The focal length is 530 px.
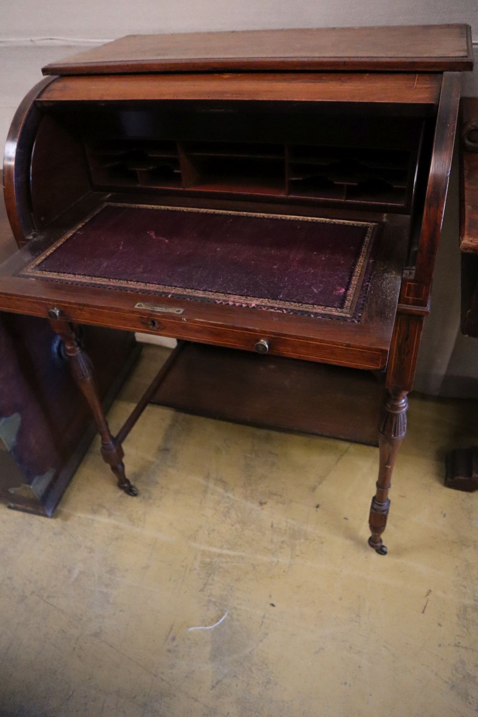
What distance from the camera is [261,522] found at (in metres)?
1.78

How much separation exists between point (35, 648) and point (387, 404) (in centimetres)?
123

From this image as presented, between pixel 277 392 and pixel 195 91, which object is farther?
pixel 277 392

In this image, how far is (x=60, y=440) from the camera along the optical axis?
75.1 inches

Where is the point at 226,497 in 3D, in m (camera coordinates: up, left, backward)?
(-0.49, 0.04, -1.86)

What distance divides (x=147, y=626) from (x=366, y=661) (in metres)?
0.63

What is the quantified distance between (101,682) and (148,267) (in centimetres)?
114

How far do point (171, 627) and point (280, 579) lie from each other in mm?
355

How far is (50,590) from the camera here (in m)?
1.66

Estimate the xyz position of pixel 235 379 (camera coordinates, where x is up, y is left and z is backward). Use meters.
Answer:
(-0.09, 0.01, -2.18)

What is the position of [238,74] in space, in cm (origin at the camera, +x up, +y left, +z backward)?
(67, 0, -125)

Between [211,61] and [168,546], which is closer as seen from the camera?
[211,61]

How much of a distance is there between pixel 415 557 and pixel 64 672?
3.58ft

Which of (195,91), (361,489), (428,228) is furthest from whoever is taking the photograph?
(361,489)

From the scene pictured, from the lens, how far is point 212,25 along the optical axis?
1590 millimetres

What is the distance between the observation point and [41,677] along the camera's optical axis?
147 cm

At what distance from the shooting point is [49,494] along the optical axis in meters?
1.85

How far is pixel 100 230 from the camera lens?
146 cm

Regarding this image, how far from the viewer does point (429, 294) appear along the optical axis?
44.5 inches

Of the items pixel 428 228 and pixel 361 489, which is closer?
pixel 428 228

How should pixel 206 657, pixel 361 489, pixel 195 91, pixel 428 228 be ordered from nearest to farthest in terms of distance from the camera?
pixel 428 228
pixel 195 91
pixel 206 657
pixel 361 489

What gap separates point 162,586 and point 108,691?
1.01ft

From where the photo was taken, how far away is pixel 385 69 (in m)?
1.15
